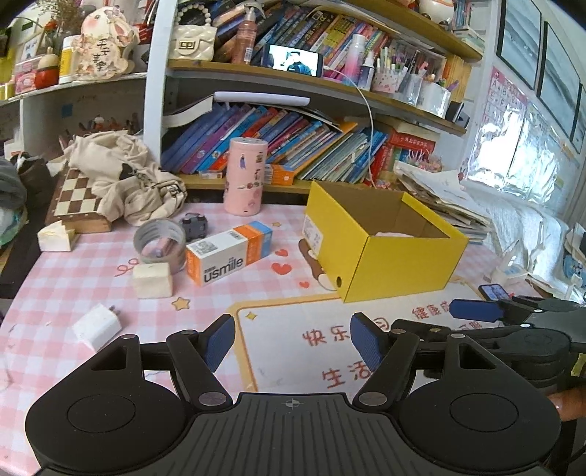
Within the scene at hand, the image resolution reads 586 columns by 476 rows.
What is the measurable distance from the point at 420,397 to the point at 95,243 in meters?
0.536

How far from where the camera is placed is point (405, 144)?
0.798 meters

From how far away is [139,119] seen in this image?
0.615 metres

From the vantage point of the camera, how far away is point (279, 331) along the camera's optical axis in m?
0.340

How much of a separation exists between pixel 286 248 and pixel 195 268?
0.192 metres

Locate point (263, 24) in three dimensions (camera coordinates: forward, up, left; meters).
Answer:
(0.481, 0.546, 0.074)

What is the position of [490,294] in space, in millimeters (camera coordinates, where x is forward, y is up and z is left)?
(484, -90, -430)

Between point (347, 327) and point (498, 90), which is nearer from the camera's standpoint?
point (347, 327)

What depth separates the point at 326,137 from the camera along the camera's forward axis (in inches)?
27.99

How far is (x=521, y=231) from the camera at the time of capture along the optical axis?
1.235 metres

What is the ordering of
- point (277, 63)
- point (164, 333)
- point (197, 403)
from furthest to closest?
point (277, 63) → point (164, 333) → point (197, 403)

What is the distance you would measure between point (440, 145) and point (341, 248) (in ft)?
2.388

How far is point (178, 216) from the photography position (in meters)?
0.540

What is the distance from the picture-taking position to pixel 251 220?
58.4cm

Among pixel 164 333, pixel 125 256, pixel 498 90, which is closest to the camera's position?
pixel 164 333

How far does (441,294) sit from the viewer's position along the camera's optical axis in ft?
1.551

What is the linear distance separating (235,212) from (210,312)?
0.965 feet

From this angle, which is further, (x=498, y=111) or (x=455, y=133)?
(x=498, y=111)

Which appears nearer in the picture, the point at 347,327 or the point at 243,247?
the point at 347,327

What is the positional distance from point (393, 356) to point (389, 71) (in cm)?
76.1

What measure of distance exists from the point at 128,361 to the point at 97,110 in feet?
3.054

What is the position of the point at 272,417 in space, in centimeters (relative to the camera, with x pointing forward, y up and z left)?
(5.4, -3.7, 0.5)

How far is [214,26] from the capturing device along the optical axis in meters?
0.439
